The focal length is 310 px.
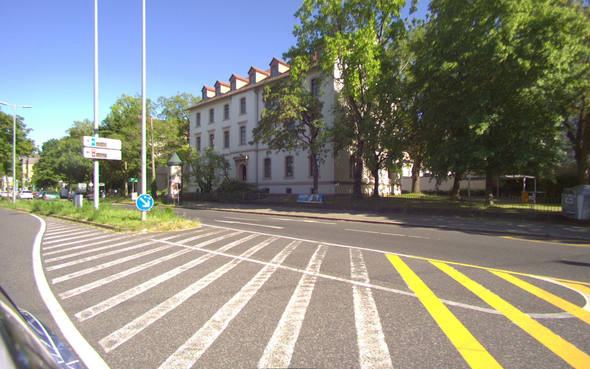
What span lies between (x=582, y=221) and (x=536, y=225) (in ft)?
5.58

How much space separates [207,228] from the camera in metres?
11.7

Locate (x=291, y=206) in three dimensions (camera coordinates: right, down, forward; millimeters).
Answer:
(52, 1825, 25274)

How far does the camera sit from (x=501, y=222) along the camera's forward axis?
46.1 feet

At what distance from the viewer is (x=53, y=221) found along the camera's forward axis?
48.6ft

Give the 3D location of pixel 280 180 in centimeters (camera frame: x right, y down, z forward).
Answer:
(-114, -26, 3446)

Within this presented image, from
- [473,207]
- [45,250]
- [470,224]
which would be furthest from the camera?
[473,207]

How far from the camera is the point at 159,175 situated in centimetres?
5858

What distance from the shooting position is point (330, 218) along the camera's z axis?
57.2 feet

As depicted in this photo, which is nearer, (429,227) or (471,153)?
(429,227)

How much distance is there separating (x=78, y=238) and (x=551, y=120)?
20037mm

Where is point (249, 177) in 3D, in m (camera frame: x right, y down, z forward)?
(-4.97, -0.70, 37.23)

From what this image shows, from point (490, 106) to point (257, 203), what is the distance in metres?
19.7

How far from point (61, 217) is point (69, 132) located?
56.0 m

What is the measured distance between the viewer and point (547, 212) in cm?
1533

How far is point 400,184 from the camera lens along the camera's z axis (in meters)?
41.4

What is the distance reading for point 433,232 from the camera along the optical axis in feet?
39.0

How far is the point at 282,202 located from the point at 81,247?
19.9 m

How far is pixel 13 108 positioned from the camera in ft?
90.7

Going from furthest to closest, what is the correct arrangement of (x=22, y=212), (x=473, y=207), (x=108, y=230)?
(x=22, y=212) > (x=473, y=207) > (x=108, y=230)

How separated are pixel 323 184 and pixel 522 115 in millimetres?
17633

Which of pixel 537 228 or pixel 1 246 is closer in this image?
pixel 1 246

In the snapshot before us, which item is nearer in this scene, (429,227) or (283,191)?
(429,227)
